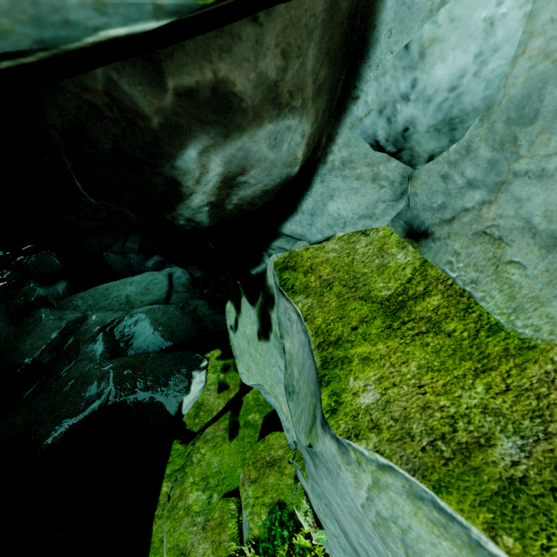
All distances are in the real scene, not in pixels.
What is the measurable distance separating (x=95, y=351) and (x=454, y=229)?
11.3 m

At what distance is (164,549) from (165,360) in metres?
4.37

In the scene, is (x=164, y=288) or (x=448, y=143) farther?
(x=164, y=288)

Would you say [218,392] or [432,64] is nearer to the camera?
[432,64]

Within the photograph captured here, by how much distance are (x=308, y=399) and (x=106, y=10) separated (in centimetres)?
141

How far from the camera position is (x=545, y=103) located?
0.74 meters

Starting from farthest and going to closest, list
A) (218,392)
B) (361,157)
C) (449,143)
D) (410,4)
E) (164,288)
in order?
(164,288) → (218,392) → (361,157) → (449,143) → (410,4)

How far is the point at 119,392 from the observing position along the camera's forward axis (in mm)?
7770

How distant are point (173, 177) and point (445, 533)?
1.17 metres

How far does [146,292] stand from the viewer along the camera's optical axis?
12477mm

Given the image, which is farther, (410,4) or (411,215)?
(411,215)

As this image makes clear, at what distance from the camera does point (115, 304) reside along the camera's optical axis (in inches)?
475

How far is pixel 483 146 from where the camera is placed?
0.89 metres

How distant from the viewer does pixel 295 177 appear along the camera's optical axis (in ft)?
4.89

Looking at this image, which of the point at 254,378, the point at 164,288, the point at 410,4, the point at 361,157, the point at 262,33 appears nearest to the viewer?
the point at 262,33

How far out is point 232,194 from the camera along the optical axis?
41.5 inches

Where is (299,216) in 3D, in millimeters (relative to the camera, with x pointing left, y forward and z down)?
(-126, 1649, -369)

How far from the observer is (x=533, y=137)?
78 cm

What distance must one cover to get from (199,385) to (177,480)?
2.19 meters

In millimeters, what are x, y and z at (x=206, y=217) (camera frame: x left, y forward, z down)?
(298, 1155, -255)

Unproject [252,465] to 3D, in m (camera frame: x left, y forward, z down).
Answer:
(0.43, 4.69, 3.14)

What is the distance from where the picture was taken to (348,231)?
1566 mm

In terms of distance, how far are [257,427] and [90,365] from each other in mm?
6477
